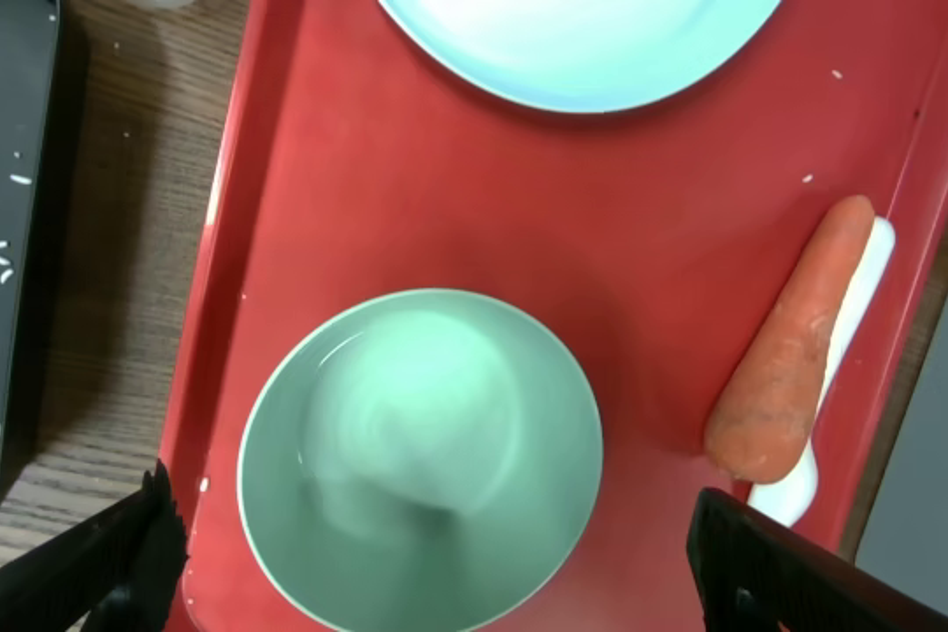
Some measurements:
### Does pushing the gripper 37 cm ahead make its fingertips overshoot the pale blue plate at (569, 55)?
yep

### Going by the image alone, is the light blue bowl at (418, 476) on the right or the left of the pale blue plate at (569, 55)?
left

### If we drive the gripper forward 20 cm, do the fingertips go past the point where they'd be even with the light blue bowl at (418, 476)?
yep

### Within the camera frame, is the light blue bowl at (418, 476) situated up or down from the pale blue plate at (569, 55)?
down

